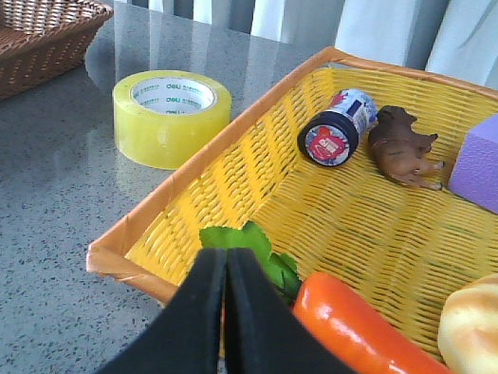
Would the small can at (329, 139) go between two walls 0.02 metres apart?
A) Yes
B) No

B

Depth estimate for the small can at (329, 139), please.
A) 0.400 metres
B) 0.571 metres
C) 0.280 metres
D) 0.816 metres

A

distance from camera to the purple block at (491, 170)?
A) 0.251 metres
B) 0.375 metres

B

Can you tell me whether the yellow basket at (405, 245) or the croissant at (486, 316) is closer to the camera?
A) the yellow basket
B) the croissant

B

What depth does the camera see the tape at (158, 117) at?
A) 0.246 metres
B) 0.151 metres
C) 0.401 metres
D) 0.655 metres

C

